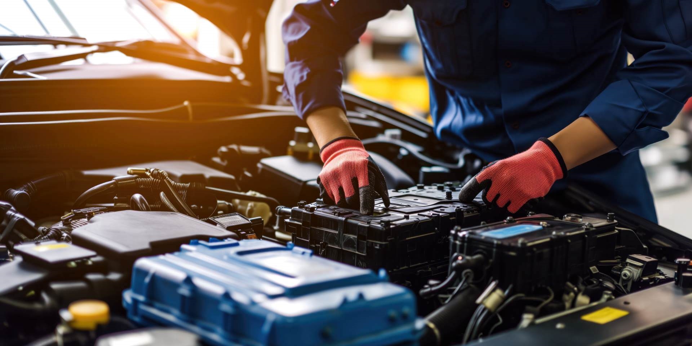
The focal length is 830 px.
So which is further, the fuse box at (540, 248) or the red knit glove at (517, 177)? red knit glove
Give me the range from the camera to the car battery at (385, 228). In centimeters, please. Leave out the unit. 97.4
